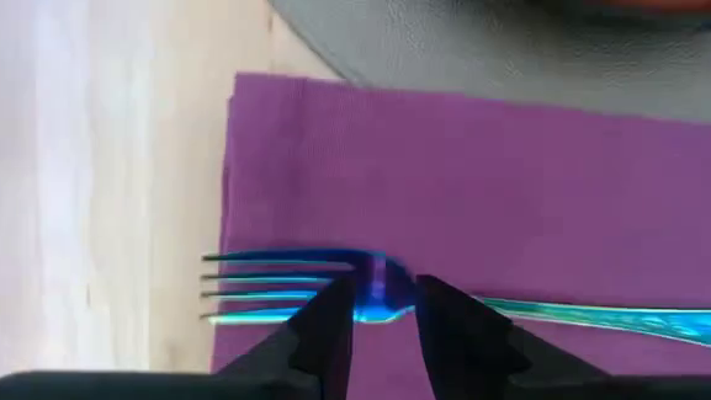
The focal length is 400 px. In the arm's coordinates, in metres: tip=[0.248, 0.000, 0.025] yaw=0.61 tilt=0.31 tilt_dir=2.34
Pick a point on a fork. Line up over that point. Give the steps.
Fork: at (700, 326)
Where the gripper would land: (383, 278)
Offset right in the image ≈ 0.106 m
Offset up in the image ≈ -0.017 m
Image right, in the arm's axes = (cos(yaw), sin(yaw)) = (cos(0.61), sin(0.61)) = (0.820, 0.573)
Image up, in the arm's axes = (-sin(yaw), cos(yaw)) = (-0.573, 0.820)
Move = offset right × image right + offset up × image up = 0.106 × (0.820, 0.573) + (-0.017) × (-0.573, 0.820) = (0.097, 0.047) m
New position = tip + move = (0.248, 0.000) + (0.097, 0.047) = (0.345, 0.047) m
Distance to move = √(0.097² + 0.047²) = 0.108 m
Lined up to begin with (within 0.02 m)? 0.108 ≥ 0.02, so no
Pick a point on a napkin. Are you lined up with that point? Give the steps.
Napkin: at (547, 203)
Where the gripper would land: (383, 278)
Offset right in the image ≈ 0.055 m
Offset up in the image ≈ 0.025 m
Image right, in the arm's axes = (cos(yaw), sin(yaw)) = (cos(0.61), sin(0.61)) = (0.820, 0.573)
Image up, in the arm's axes = (-sin(yaw), cos(yaw)) = (-0.573, 0.820)
Move = offset right × image right + offset up × image up = 0.055 × (0.820, 0.573) + 0.025 × (-0.573, 0.820) = (0.031, 0.052) m
New position = tip + move = (0.248, 0.000) + (0.031, 0.052) = (0.279, 0.052) m
Distance to move = √(0.031² + 0.052²) = 0.061 m
Lined up (within 0.02 m)? 0.061 ≥ 0.02, so no
